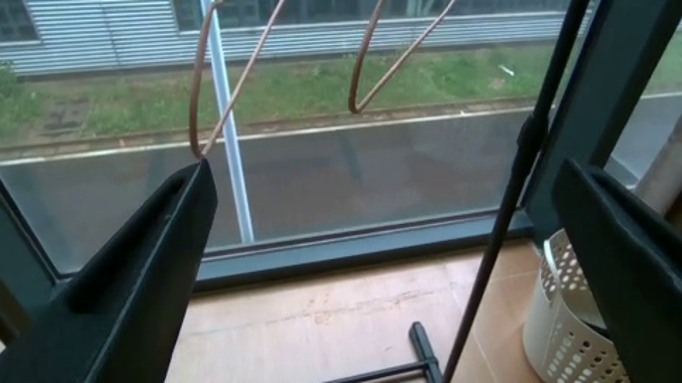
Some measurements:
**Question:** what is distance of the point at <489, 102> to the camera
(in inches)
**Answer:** Roughly 46.7 in.

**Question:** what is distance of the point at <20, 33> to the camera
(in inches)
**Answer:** Roughly 33.6 in.

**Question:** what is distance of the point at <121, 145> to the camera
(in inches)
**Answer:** Roughly 41.0 in.

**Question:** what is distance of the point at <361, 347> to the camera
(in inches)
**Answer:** Roughly 45.9 in.

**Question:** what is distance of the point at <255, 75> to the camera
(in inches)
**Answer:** Roughly 39.4 in.

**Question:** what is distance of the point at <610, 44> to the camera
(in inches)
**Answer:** Roughly 41.5 in.

